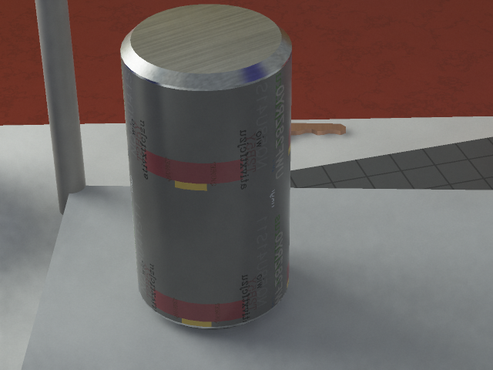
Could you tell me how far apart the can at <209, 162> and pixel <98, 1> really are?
approximately 1995 mm
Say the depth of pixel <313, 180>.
approximately 625 mm
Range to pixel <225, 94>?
approximately 440 mm
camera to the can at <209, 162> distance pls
approximately 456 mm
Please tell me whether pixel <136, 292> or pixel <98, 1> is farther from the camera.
pixel <98, 1>
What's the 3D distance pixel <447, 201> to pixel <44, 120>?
approximately 1505 mm
